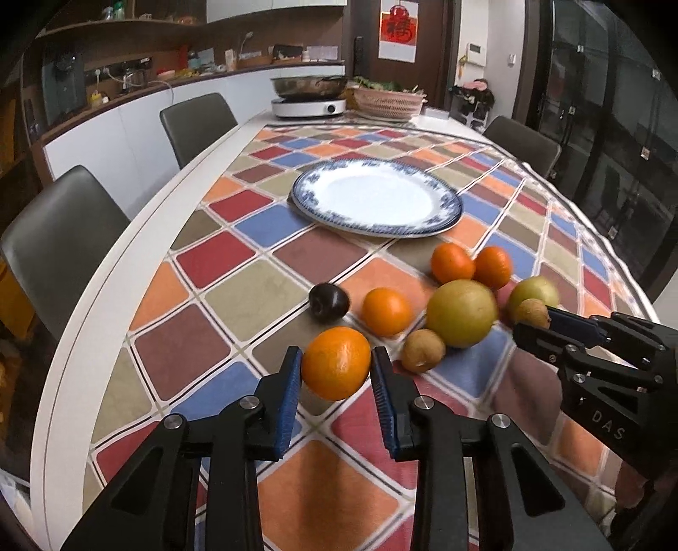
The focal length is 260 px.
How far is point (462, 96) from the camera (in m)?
1.50
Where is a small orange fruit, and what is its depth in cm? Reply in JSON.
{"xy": [335, 362], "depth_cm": 10.3}
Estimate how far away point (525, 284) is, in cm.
17.2
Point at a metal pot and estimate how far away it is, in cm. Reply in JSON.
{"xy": [295, 88], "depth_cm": 61.5}
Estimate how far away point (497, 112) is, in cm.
143.8
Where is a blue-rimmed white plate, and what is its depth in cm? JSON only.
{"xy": [359, 196], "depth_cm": 31.4}
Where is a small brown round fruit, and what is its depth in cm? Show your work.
Position in the image: (422, 352)
Opposite edges: (404, 368), (437, 335)
Apparent span = sqrt((437 - 404)^2 + (368 - 335)^2) = 47 px
True span ≈ 2.9 cm
Depth = focal length * true span / apparent span = 260 * 2.9 / 47 = 16.0 cm
